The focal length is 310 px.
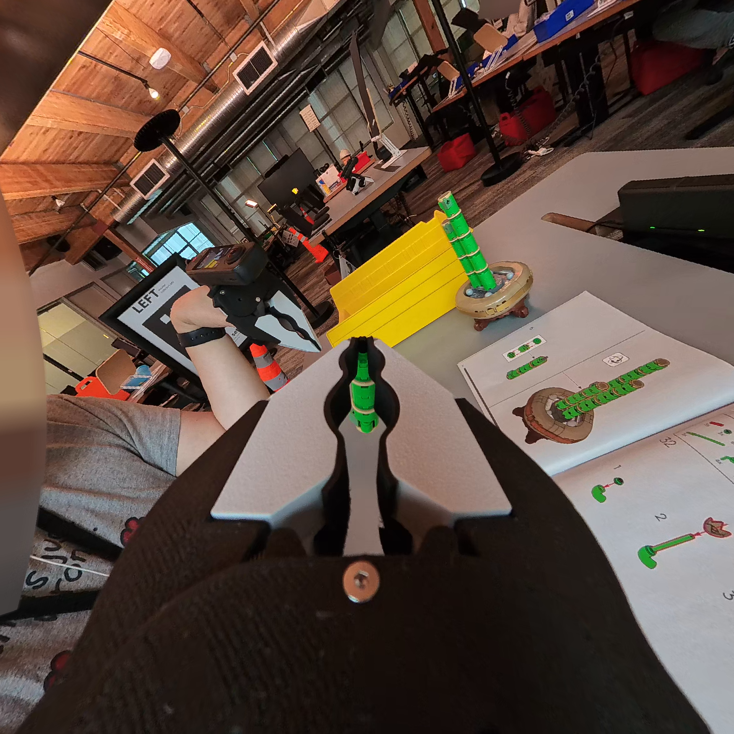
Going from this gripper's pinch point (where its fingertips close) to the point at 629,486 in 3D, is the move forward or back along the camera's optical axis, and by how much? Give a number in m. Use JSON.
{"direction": "forward", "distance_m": 0.070}

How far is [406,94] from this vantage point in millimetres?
4885

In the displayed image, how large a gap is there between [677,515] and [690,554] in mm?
23

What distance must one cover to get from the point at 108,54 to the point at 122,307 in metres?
5.16

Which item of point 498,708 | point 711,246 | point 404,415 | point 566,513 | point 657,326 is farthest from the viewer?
point 711,246

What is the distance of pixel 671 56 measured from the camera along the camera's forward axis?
2.04 meters

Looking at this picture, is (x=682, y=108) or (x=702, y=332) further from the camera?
(x=682, y=108)

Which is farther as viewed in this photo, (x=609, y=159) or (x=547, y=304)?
(x=609, y=159)

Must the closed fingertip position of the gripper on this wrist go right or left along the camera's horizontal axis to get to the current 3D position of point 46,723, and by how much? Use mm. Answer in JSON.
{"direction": "left", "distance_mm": 40}

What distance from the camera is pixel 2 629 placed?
0.25 metres

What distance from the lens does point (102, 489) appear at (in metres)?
0.36

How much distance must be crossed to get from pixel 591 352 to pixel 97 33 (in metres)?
5.62

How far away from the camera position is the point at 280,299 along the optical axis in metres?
0.42

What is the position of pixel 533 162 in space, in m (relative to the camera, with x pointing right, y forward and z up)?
(1.448, 2.672, 1.776)

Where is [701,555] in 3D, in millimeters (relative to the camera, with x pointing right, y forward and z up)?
(200, 184, -113)

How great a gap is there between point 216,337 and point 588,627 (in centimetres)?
47.9

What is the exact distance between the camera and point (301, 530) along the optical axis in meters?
0.07

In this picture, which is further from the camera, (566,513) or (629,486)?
(629,486)

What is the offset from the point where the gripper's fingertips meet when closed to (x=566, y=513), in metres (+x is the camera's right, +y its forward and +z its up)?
(0.043, -0.089, -0.044)

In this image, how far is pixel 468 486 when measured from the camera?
0.07 metres

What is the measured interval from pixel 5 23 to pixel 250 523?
364.8cm

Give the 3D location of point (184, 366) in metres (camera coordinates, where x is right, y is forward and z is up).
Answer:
(-0.506, 0.852, 0.002)

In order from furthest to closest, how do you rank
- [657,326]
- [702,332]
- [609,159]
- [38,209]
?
[38,209] → [609,159] → [657,326] → [702,332]

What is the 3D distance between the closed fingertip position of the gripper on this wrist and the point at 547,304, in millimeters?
354

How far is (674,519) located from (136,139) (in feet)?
10.44

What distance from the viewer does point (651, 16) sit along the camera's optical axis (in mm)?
1417

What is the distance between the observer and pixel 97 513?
13.39 inches
